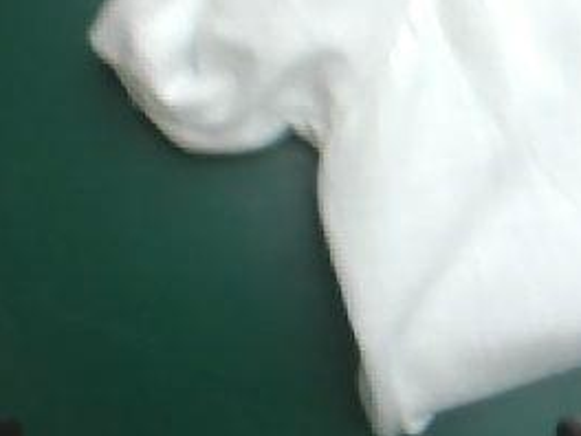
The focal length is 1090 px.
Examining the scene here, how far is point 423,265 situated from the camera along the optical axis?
23.7cm

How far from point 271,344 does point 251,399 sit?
0.013 meters

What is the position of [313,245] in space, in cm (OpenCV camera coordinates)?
(0.5, 0.6, 24.0)

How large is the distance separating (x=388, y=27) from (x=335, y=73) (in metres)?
0.016

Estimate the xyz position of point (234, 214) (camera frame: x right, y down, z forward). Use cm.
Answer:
(-1.2, -0.1, 24.0)

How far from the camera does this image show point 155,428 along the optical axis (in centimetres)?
24.0

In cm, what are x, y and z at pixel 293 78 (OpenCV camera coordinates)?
(0.1, -2.9, 22.2)

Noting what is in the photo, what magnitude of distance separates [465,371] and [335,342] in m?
0.029

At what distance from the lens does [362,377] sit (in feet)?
0.757

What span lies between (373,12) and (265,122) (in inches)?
1.26

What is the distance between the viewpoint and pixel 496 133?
0.780 ft

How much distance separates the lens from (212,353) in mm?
240

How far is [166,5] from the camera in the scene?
219 millimetres

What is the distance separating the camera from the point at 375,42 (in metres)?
0.226

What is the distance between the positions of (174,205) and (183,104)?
0.089ft

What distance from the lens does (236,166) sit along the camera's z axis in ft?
0.786

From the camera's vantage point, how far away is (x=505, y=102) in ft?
0.779

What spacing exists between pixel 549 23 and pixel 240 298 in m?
0.090
